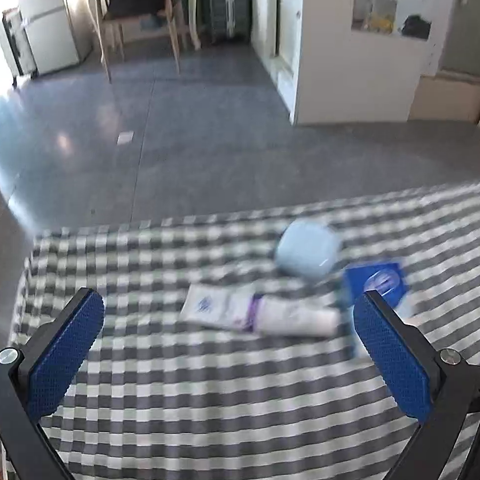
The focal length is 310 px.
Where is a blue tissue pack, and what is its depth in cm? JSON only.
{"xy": [379, 280], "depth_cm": 20.9}
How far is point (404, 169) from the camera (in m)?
1.084
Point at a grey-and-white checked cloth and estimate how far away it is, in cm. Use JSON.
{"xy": [220, 411], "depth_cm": 17.3}
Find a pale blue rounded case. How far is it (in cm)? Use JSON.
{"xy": [307, 247], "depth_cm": 23.6}
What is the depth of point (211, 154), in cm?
117.4
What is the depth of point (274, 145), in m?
1.194
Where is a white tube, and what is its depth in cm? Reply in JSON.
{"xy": [265, 312], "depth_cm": 21.1}
